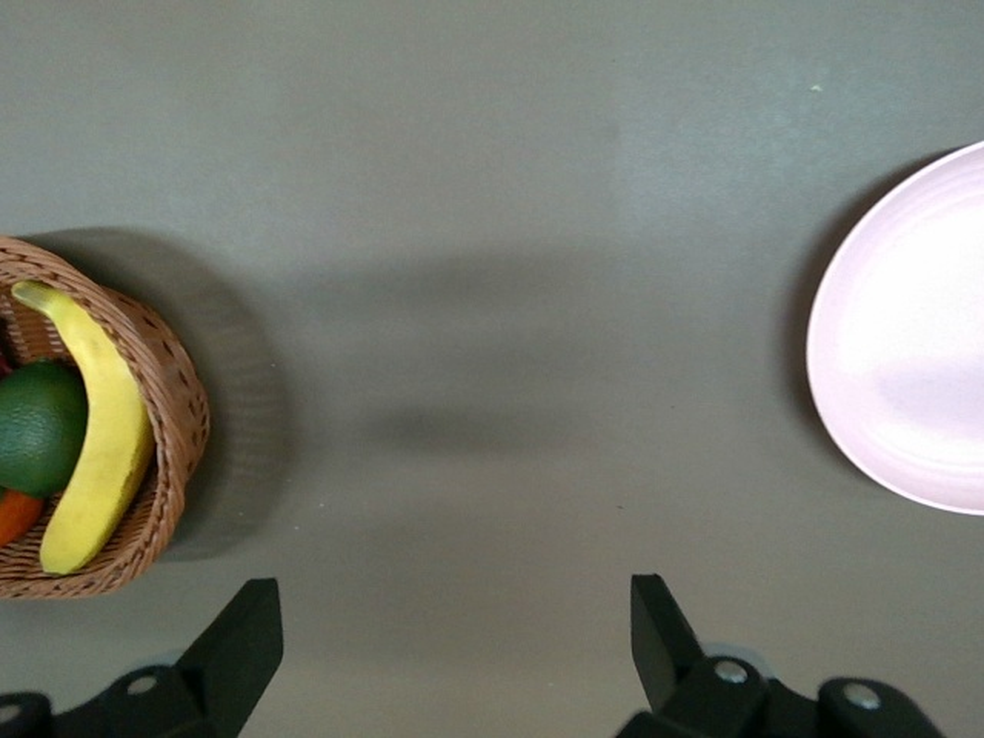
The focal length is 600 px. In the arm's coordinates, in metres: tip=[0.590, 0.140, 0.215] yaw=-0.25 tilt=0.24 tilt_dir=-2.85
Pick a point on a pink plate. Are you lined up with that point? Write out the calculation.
Pink plate: at (897, 322)
Going straight down, the gripper lands at: (546, 385)
Gap right in the picture: about 0.190 m
Gap up in the picture: about 0.045 m
Picture right, in the arm's axes = (cos(yaw), sin(yaw)) = (cos(-0.25), sin(-0.25)) = (0.969, -0.247)
Picture up, in the arm's axes = (-sin(yaw), cos(yaw)) = (0.247, 0.969)
Move = gap right * picture right + gap up * picture up = 0.190 * (0.969, -0.247) + 0.045 * (0.247, 0.969) = (0.195, -0.003) m
New position = tip + move = (0.590, 0.140) + (0.195, -0.003) = (0.785, 0.137) m
Distance to move = sqrt(0.195^2 + (-0.003)^2) = 0.195 m
Lined up (within 0.02 m)? 0.195 >= 0.02, so no
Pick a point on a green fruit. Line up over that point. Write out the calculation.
Green fruit: at (42, 398)
Going straight down, the gripper lands at: (546, 385)
Gap right in the picture: about -0.309 m
Gap up in the picture: about -0.005 m
Picture right, in the arm's axes = (cos(yaw), sin(yaw)) = (cos(-0.25), sin(-0.25)) = (0.969, -0.247)
Picture up, in the arm's axes = (-sin(yaw), cos(yaw)) = (0.247, 0.969)
Move = gap right * picture right + gap up * picture up = -0.309 * (0.969, -0.247) + (-0.005) * (0.247, 0.969) = (-0.301, 0.071) m
New position = tip + move = (0.590, 0.140) + (-0.301, 0.071) = (0.289, 0.211) m
Distance to move = sqrt((-0.301)^2 + 0.071^2) = 0.309 m
Lined up before moving (within 0.02 m)? 0.309 >= 0.02, so no
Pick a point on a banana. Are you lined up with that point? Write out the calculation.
Banana: at (114, 457)
Going straight down, the gripper lands at: (546, 385)
Gap right in the picture: about -0.268 m
Gap up in the picture: about -0.043 m
Picture right, in the arm's axes = (cos(yaw), sin(yaw)) = (cos(-0.25), sin(-0.25)) = (0.969, -0.247)
Picture up, in the arm's axes = (-sin(yaw), cos(yaw)) = (0.247, 0.969)
Move = gap right * picture right + gap up * picture up = -0.268 * (0.969, -0.247) + (-0.043) * (0.247, 0.969) = (-0.270, 0.025) m
New position = tip + move = (0.590, 0.140) + (-0.270, 0.025) = (0.320, 0.165) m
Distance to move = sqrt((-0.270)^2 + 0.025^2) = 0.271 m
Lined up (within 0.02 m)? 0.271 >= 0.02, so no
